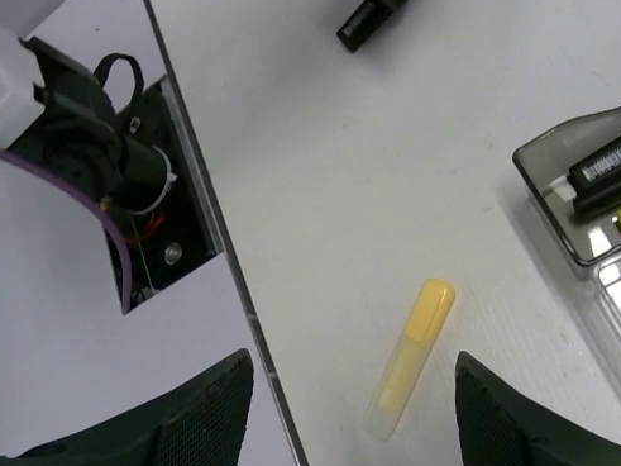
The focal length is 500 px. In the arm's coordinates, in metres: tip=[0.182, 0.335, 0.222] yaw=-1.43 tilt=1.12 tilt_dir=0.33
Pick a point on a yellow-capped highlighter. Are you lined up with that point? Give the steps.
Yellow-capped highlighter: pixel (436, 298)
Where the gripper would land if it went straight down: (478, 385)
Offset right in the image ≈ -0.023 m
Offset up in the image ≈ 0.060 m
Image right, in the arm's axes = (cos(yaw), sin(yaw)) = (cos(-1.43), sin(-1.43)) = (0.140, -0.990)
Image up, in the arm's axes = (-sin(yaw), cos(yaw)) = (0.990, 0.140)
Move = offset right × image right + offset up × image up = -0.023 × (0.140, -0.990) + 0.060 × (0.990, 0.140) = (0.056, 0.031) m
New position = tip + move = (0.182, 0.335) + (0.056, 0.031) = (0.238, 0.366) m
Length of the move = √(0.056² + 0.031²) = 0.064 m
Lined up (within 0.02 m)? 0.064 ≥ 0.02, so no
